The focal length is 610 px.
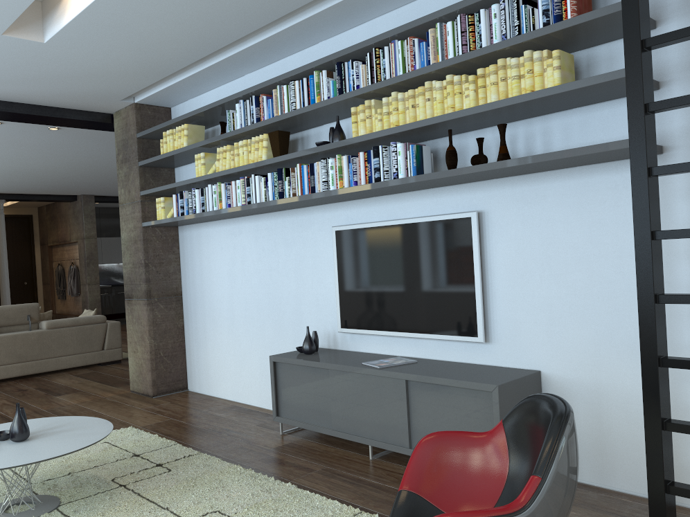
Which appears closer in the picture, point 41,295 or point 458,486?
point 458,486

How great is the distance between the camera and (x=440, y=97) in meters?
3.58

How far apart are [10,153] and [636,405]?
27.3 feet

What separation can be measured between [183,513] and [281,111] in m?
2.82

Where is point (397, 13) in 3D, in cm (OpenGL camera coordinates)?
(36, 167, -420)

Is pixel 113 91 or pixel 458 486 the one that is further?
pixel 113 91

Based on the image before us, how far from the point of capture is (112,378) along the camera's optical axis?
7436 mm

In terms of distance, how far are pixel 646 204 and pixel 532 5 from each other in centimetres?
131

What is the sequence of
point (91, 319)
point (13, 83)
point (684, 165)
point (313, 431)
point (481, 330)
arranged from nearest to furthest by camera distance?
point (684, 165)
point (481, 330)
point (313, 431)
point (13, 83)
point (91, 319)

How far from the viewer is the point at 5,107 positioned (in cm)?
586

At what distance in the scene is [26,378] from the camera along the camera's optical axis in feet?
25.5

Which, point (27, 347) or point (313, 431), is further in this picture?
point (27, 347)

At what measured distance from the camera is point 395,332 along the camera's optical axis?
168 inches

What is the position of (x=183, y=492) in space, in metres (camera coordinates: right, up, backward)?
(-0.93, -1.35, -3.54)

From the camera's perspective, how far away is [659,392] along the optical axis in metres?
2.58

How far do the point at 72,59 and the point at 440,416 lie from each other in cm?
388

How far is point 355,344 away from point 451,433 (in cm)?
231

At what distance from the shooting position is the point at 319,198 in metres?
4.34

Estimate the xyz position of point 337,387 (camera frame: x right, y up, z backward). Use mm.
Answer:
(-54, -879, -4166)

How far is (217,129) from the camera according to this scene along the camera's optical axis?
5.86 meters

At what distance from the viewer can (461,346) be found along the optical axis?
394 cm

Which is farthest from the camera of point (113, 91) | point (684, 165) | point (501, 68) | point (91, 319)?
point (91, 319)

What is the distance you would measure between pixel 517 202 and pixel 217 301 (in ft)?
11.1
